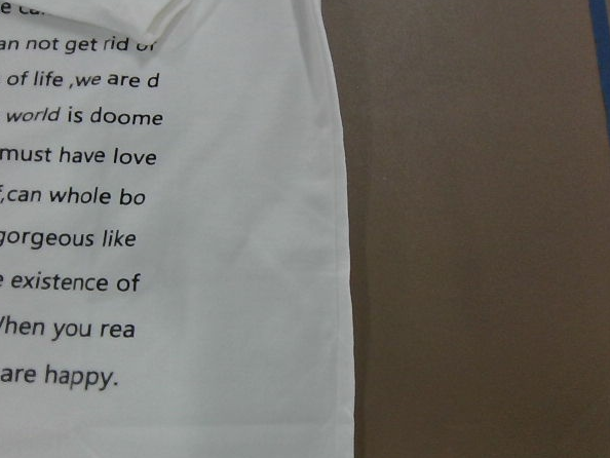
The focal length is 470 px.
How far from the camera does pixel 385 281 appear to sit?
0.24 m

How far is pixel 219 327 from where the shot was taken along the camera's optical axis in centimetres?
23.4

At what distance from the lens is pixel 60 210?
24.5 cm

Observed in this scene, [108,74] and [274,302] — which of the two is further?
[108,74]

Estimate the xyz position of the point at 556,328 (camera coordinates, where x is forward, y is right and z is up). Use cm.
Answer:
(23.4, 12.3, -4.9)

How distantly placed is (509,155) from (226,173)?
0.15 meters

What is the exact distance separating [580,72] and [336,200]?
0.515 ft

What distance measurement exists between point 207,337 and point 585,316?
0.19 metres

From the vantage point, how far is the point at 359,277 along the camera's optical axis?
0.790 feet

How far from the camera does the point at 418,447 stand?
0.22m

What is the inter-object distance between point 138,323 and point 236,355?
5.1 cm

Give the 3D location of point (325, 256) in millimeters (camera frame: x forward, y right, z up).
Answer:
(241, 10, -14)

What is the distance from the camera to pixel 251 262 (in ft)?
0.79

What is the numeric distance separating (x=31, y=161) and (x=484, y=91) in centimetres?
24.9

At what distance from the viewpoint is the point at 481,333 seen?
0.767ft

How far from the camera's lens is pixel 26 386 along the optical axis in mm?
226

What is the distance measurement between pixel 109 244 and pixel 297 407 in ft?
0.40

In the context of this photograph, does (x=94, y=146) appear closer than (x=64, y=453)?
No

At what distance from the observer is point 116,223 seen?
0.800 feet

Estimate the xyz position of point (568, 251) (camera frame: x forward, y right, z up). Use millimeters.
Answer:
(243, 134, -11)
